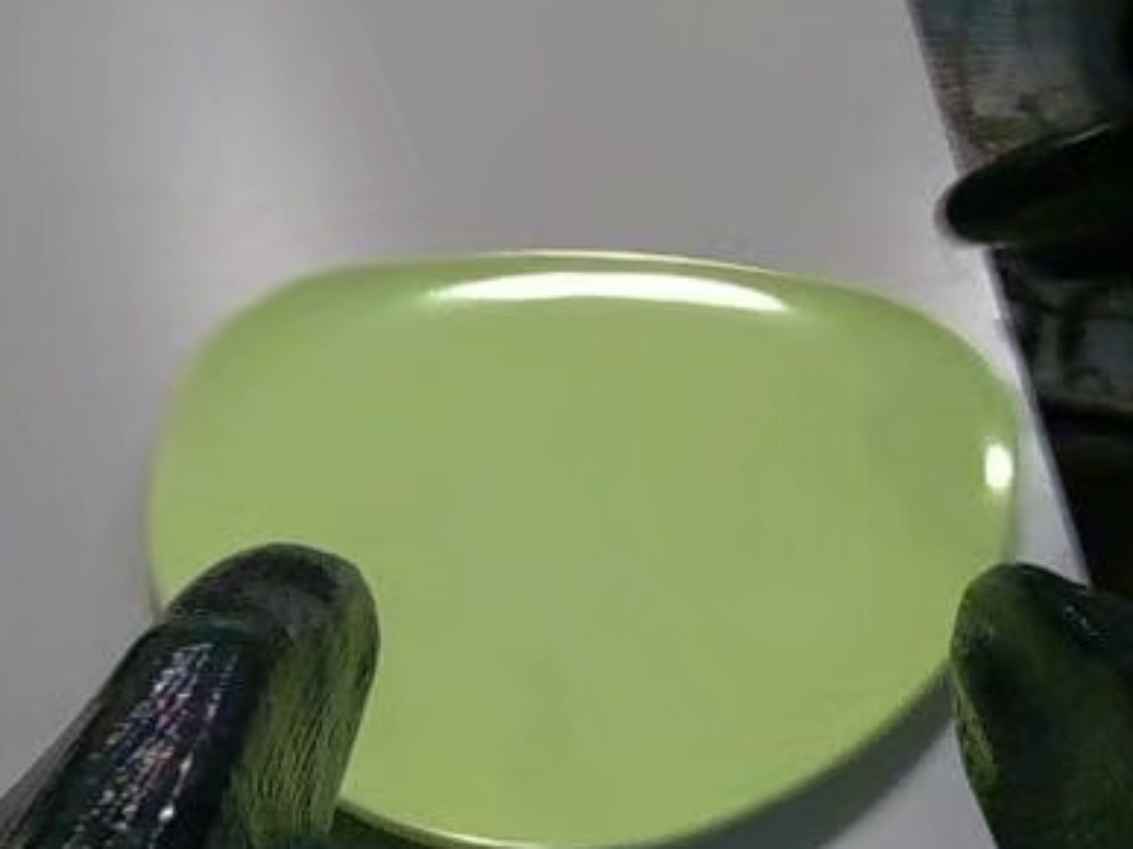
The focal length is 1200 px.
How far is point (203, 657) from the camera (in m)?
0.074
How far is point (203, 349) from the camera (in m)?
0.342
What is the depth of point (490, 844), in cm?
21.9
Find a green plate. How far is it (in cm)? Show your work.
Pixel: (668, 513)
Endpoints: (153, 554), (999, 554)
Size in the image = 999 - 153 = 846 px
Actual size ≈ 20.0 cm
Depth = focal length · actual size / size in the image = 1200 · 20.0 / 846 = 28.4 cm
